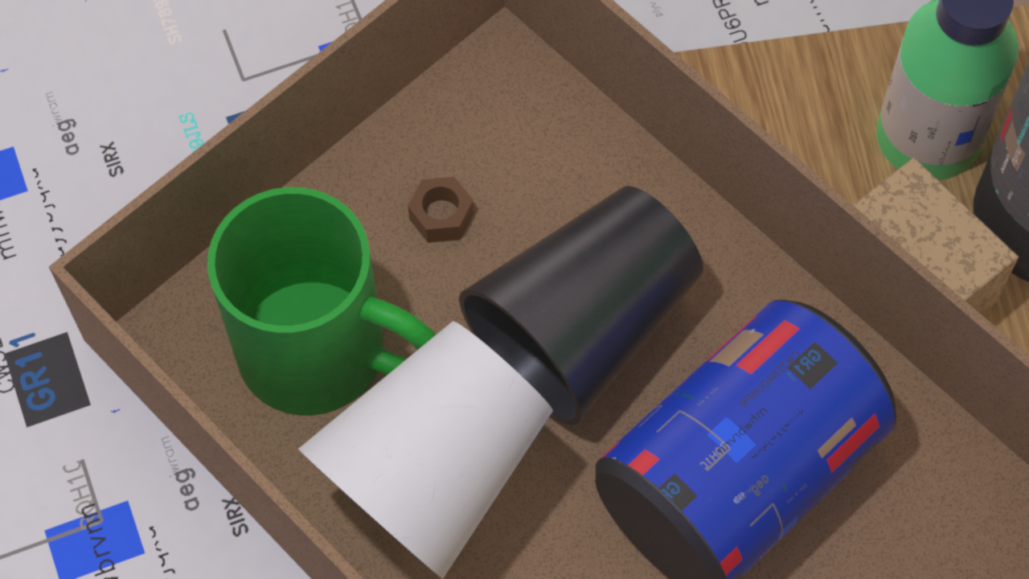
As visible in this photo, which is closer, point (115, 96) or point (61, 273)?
point (61, 273)

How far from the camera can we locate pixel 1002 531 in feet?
2.838

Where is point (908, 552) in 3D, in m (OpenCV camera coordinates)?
(0.167, 0.111, 0.861)

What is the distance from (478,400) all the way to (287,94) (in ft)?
0.587

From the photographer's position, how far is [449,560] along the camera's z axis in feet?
2.620

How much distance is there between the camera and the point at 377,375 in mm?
898

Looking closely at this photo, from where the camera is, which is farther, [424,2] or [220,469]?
[424,2]

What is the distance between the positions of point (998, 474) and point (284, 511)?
309 millimetres

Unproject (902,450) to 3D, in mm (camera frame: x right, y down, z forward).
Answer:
(168, 70, 881)

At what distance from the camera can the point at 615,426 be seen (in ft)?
2.909

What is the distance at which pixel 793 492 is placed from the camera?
812 millimetres

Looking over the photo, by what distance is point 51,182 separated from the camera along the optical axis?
944mm

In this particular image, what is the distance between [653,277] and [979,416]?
158mm

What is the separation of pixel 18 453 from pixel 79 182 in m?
0.135

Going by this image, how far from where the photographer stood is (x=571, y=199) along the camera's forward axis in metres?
0.935

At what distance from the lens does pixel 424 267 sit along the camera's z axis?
36.24 inches

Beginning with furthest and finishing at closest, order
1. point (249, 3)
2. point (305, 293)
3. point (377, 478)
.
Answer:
point (249, 3), point (305, 293), point (377, 478)
